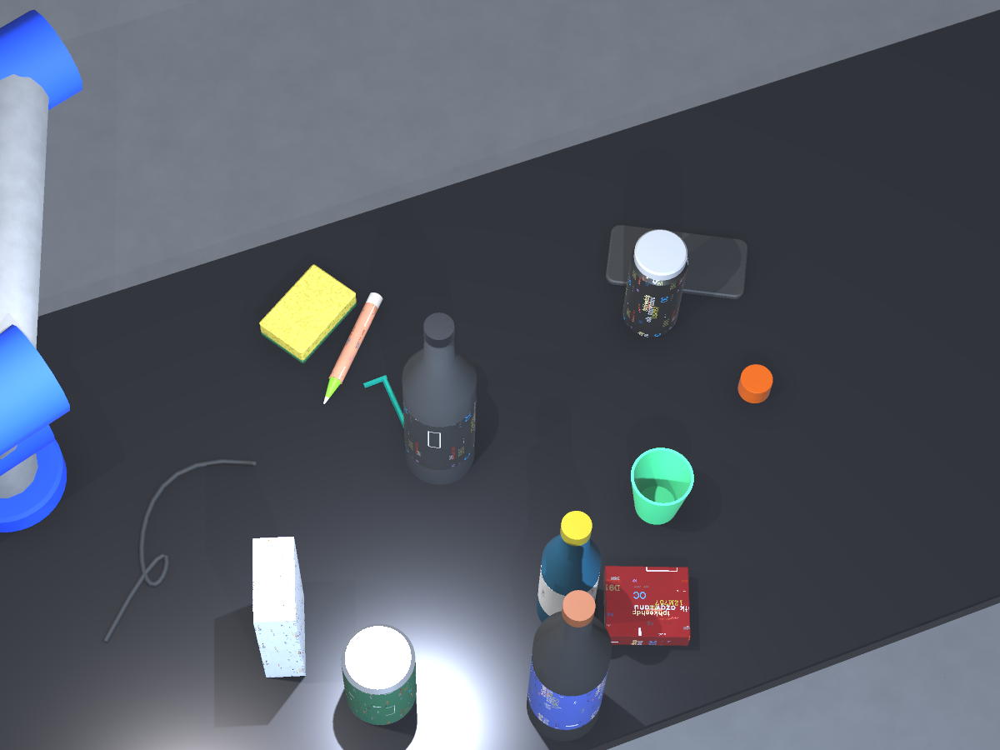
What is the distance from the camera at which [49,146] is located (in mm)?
3323

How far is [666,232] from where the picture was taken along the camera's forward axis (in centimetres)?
233.5

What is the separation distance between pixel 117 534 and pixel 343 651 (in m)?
0.320

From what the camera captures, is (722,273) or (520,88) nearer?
(722,273)

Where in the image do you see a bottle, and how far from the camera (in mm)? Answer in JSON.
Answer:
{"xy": [568, 564], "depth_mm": 2139}

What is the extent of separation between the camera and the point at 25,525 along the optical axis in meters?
2.315

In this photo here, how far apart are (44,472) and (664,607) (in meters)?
0.675

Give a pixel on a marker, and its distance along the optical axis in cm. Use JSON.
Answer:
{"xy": [353, 343], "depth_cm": 241.5}

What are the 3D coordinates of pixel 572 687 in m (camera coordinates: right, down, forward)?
(0.070, 0.300, 2.077)

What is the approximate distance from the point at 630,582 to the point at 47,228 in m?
1.346

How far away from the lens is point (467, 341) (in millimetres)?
2437

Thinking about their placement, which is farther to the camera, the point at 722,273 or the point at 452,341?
the point at 722,273

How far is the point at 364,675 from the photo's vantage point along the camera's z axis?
84.54 inches

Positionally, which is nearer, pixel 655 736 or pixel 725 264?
pixel 725 264

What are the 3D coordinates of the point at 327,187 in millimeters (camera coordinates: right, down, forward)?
(-262, -286, 3302)

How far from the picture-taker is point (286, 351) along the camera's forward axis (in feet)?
7.949

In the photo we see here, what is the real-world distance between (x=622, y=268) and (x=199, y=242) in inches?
38.69

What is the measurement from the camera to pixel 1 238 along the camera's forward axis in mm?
2048

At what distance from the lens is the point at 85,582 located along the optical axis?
7.548 feet
